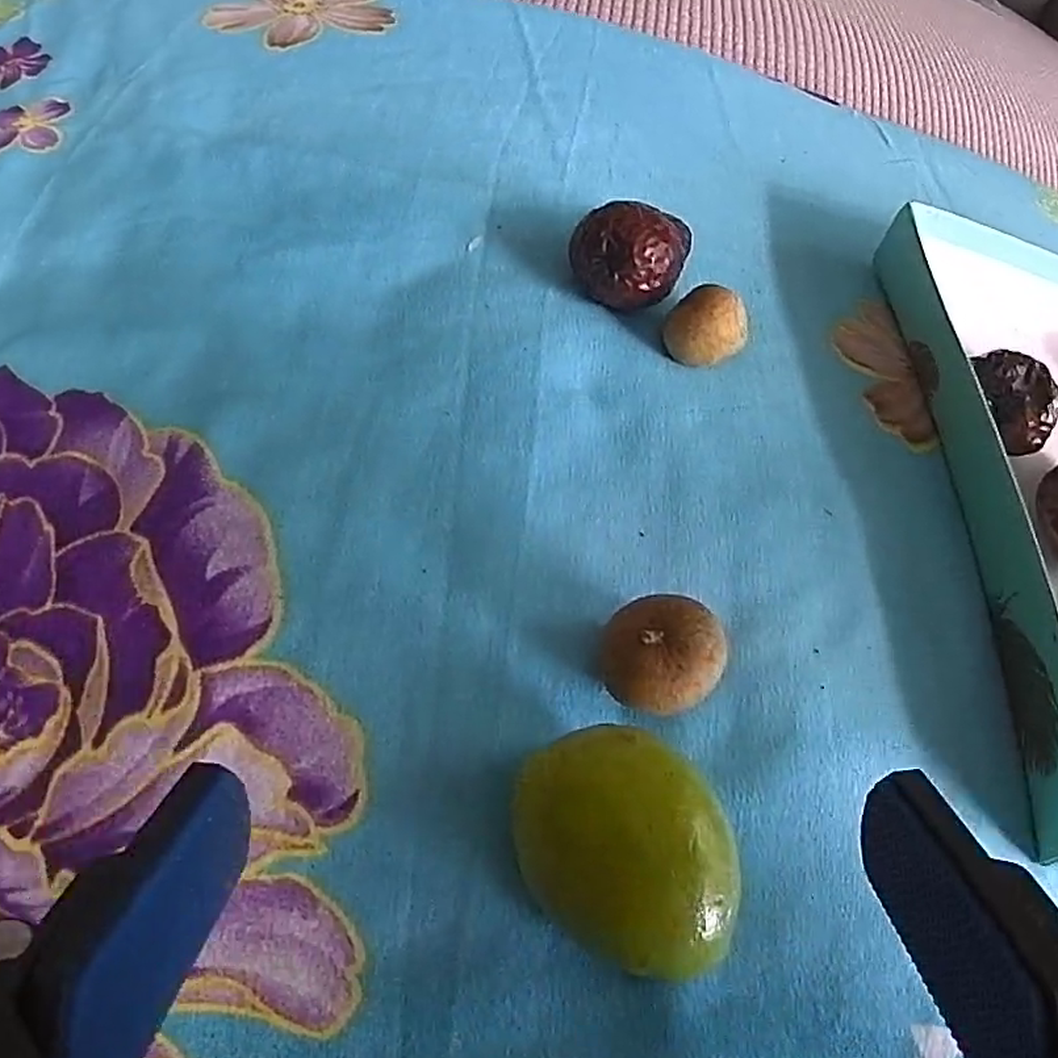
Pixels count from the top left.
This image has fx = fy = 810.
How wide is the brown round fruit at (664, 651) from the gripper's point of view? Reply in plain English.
2.6 centimetres
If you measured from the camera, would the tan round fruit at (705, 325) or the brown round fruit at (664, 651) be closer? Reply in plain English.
Closer: the brown round fruit
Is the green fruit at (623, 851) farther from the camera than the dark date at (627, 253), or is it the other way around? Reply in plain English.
The farther one is the dark date.
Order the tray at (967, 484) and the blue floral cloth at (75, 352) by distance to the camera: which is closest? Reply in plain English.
The blue floral cloth is the nearer one.
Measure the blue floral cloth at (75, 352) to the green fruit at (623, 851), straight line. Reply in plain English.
Around 17.8 centimetres.
